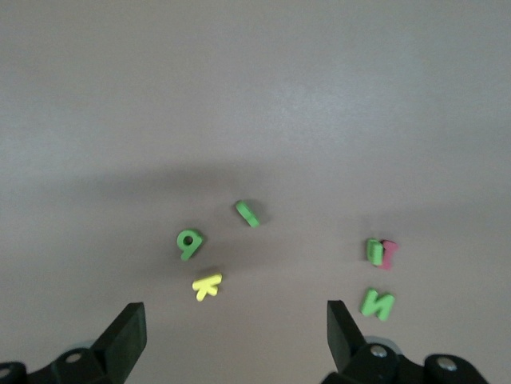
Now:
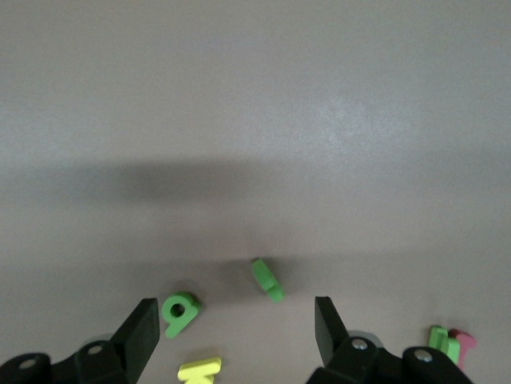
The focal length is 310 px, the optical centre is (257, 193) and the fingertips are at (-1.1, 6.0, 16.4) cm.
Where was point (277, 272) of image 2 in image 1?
[254, 209]
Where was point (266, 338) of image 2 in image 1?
[251, 257]
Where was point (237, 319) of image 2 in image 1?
[230, 245]
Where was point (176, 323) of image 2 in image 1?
[188, 250]
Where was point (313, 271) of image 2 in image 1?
[278, 207]
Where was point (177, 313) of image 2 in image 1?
[188, 242]
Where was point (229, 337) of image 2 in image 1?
[225, 259]
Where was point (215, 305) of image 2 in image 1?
[214, 236]
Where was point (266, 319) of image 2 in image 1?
[249, 243]
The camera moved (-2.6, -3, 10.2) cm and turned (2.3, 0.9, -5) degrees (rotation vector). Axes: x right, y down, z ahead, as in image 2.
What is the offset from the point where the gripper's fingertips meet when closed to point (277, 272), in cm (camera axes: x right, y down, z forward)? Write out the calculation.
Same point in image 1: (254, 209)
Lens distortion: small
Without the rotation = (254, 209) rotated by (-2.3, -0.9, 5) degrees = (247, 221)
Disparity in y = 221 - 272 = -51 px
Pixels from centre = 221 - 193 = 28 px
Depth = (focal length * move down - pixels from centre * move ahead) / disparity = (310 * (-3) - 28 * 10.2) / (-51) = (-930 - 285.6) / (-51) = -1215.6 / (-51) = 23.8 cm
Right of the camera = (x - centre x) * depth / focal length = (277 - 257) * 23.8 / 310 = 1.5 cm
Down from the camera = (y - centre y) * depth / focal length = (272 - 193) * 23.8 / 310 = 6.1 cm
Offset = (right, down, depth) - fingertips = (1.5, 6.1, 23.8) - (-1.1, 6.0, 16.4) = (2.6, 0.1, 7.4) cm
Is that point where the fingertips would close? no
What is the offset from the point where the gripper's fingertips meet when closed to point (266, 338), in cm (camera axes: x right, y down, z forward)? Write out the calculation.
Same point in image 1: (251, 257)
Lens distortion: small
Without the rotation = (251, 257) rotated by (-2.3, -0.9, 5) degrees = (240, 269)
Disparity in y = 269 - 338 = -69 px
Pixels from centre = 269 - 193 = 76 px
Depth = (focal length * move down - pixels from centre * move ahead) / disparity = (310 * (-3) - 76 * 10.2) / (-69) = (-930 - 775.2) / (-69) = -1705.2 / (-69) = 24.7 cm
Right of the camera = (x - centre x) * depth / focal length = (266 - 257) * 24.7 / 310 = 0.7 cm
Down from the camera = (y - centre y) * depth / focal length = (338 - 193) * 24.7 / 310 = 11.6 cm
Offset = (right, down, depth) - fingertips = (0.7, 11.6, 24.7) - (-1.1, 6.0, 16.4) = (1.8, 5.6, 8.3) cm
Is that point where the fingertips would close? no
